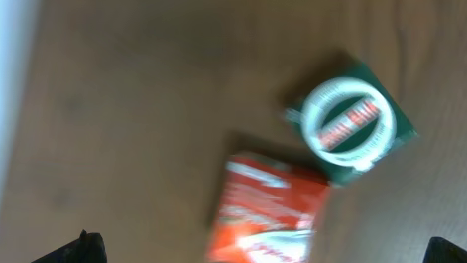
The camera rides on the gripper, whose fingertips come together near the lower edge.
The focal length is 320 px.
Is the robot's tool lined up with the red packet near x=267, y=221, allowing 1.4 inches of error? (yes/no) No
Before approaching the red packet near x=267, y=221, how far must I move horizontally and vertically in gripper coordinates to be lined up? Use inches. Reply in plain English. The alignment correction needed for the red packet near x=267, y=221 in the end effector's frame is 0.1 inches right and 2.8 inches down.
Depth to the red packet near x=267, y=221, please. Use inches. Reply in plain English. The red packet near x=267, y=221 has a depth from the camera of 8.8 inches.
